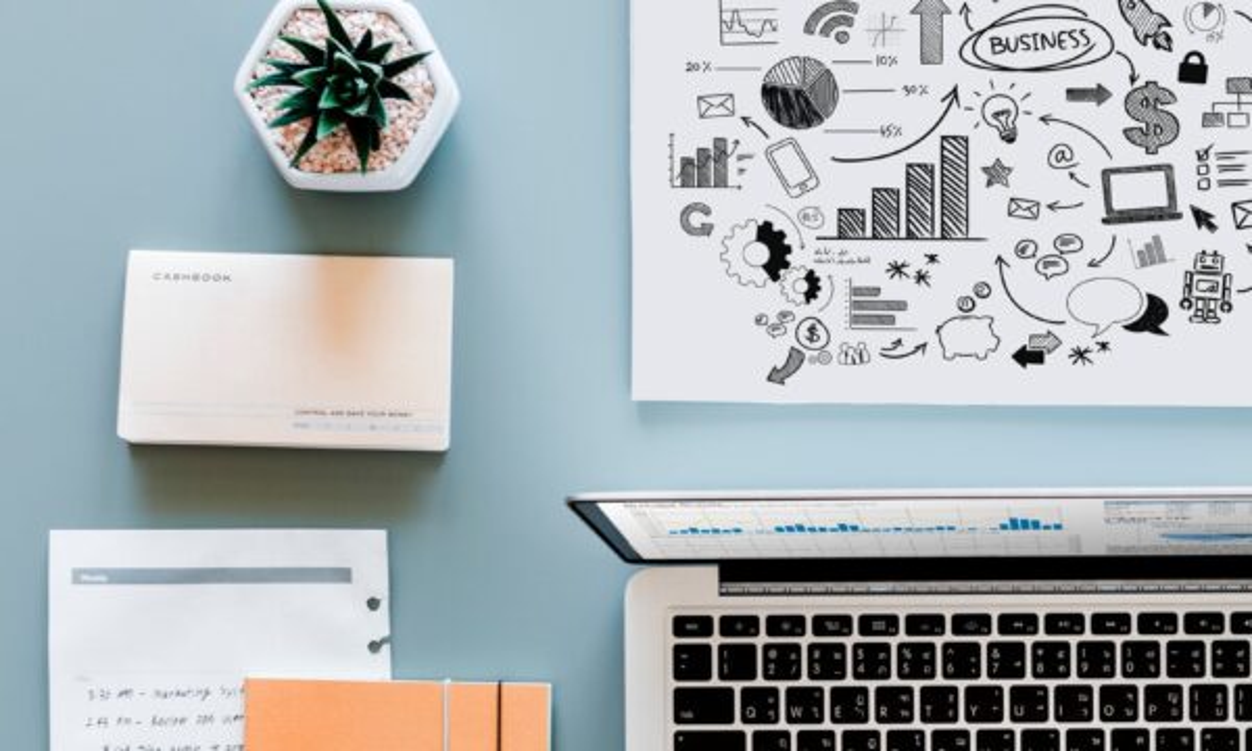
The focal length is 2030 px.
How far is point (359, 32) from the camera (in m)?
0.891
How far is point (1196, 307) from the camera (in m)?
0.906
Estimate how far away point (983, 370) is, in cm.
90.8
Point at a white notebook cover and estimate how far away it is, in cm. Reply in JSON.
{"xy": [289, 351], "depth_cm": 91.1}
